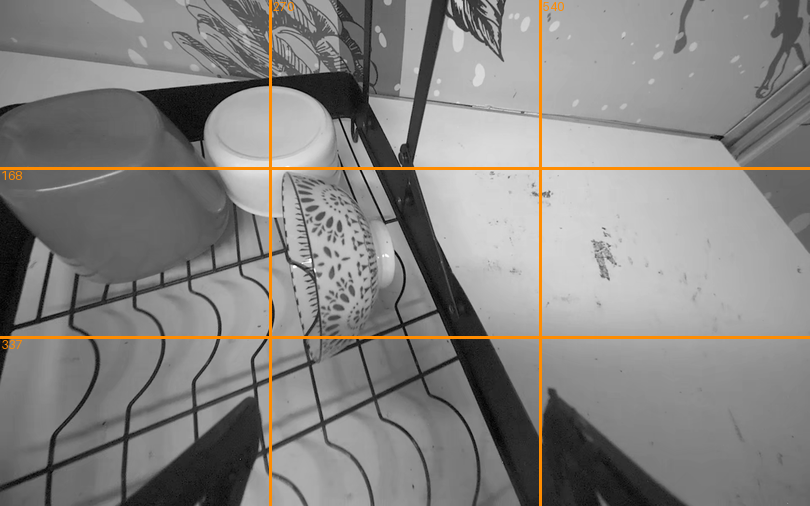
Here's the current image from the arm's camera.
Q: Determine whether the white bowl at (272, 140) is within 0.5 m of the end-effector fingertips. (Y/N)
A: Y
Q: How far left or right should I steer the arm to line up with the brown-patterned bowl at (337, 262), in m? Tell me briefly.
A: Roughly 0.032 m to the left.
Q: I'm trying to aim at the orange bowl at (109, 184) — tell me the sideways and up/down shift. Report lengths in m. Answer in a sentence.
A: Move 0.170 m to the left and 0.045 m up.
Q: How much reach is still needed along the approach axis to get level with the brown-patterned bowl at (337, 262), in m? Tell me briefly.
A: Around 0.067 m forward.
